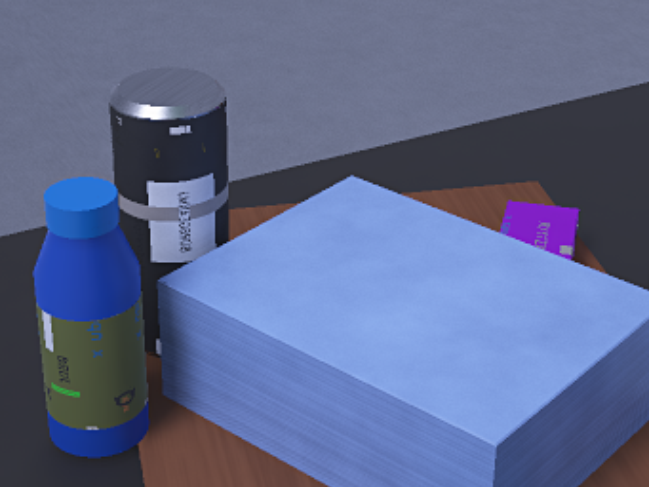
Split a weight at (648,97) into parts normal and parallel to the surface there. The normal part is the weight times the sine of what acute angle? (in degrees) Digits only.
90
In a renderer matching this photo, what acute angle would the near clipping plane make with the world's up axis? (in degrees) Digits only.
30
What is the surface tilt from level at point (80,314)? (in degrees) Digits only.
90
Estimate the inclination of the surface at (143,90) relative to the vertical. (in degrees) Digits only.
90
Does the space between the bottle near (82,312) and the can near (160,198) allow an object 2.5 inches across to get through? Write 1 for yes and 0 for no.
0
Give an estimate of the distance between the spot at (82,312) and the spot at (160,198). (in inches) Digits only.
3.1
